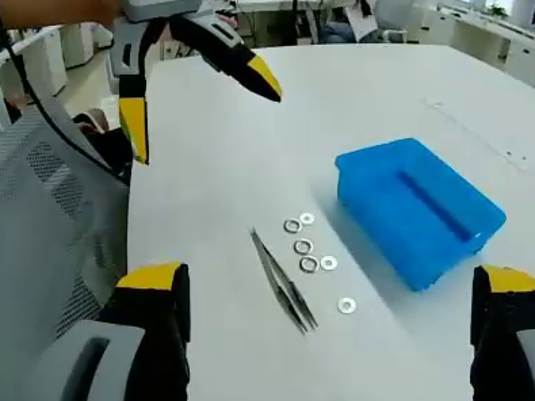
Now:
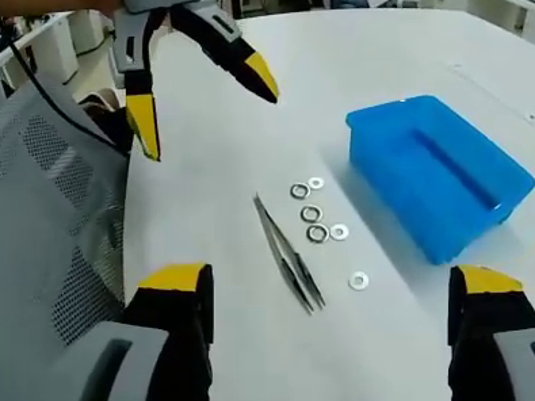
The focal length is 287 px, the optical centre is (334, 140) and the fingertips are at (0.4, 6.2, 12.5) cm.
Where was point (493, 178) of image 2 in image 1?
[468, 213]
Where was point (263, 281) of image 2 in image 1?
[261, 306]
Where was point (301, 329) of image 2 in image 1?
[295, 349]
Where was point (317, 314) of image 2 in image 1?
[310, 335]
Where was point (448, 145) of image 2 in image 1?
[428, 184]
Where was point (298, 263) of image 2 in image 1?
[293, 290]
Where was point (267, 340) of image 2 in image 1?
[266, 358]
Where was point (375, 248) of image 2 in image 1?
[361, 277]
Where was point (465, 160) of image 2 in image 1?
[442, 198]
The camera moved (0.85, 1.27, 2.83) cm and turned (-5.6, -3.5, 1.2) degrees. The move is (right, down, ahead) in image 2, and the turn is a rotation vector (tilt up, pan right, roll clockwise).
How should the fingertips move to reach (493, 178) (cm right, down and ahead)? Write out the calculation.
Same point in image 1: (468, 213)
Lens distortion: too large to triangulate
Estimated depth ≈ 26.1 cm
Right of the camera ≈ 16.4 cm
Down from the camera ≈ 3.9 cm
Offset = (right, down, depth) - fingertips = (16.4, 3.9, 26.1) - (0.4, 6.2, 12.5) = (16.0, -2.3, 13.6) cm
Is that point where the fingertips would close? no
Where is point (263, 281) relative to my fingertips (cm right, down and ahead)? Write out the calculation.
Same point in image 1: (261, 306)
Lens distortion: too large to triangulate
Estimated depth ≈ 19.6 cm
Right of the camera ≈ -5.4 cm
Down from the camera ≈ 10.7 cm
Offset = (right, down, depth) - fingertips = (-5.4, 10.7, 19.6) - (0.4, 6.2, 12.5) = (-5.8, 4.5, 7.1) cm
Is that point where the fingertips would close? no
